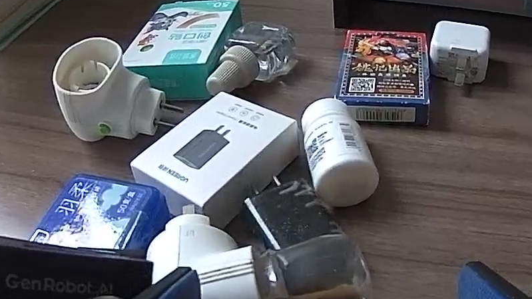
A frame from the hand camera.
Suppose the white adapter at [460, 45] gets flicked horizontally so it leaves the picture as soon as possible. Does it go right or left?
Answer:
Right
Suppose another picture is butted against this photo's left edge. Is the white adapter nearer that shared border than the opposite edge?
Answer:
No
